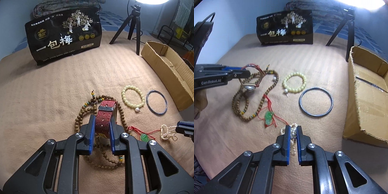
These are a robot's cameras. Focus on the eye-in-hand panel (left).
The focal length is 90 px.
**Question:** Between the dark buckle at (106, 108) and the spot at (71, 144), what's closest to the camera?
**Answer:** That would be the spot at (71, 144).

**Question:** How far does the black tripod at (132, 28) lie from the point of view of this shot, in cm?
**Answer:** Its depth is about 29.8 cm.

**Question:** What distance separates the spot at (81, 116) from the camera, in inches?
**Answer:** It's 6.9 in away.

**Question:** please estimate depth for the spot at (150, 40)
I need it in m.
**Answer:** Somewhere near 0.411 m.

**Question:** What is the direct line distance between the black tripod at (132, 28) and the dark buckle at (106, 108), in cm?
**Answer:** That's roughly 38.8 cm.

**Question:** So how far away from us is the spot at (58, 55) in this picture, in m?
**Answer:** 0.246 m or so.

